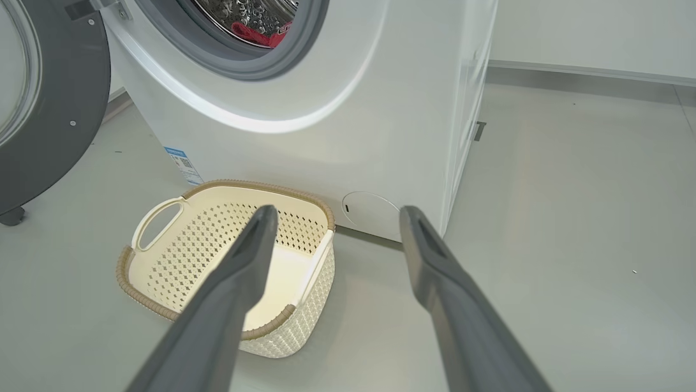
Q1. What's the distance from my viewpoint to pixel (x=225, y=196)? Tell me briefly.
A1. Looks like 21.1 inches.

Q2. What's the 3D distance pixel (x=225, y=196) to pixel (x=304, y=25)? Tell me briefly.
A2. Straight line: 12.1 inches.

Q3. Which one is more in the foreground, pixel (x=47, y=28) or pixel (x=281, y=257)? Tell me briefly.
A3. Pretty sure it's pixel (x=47, y=28).

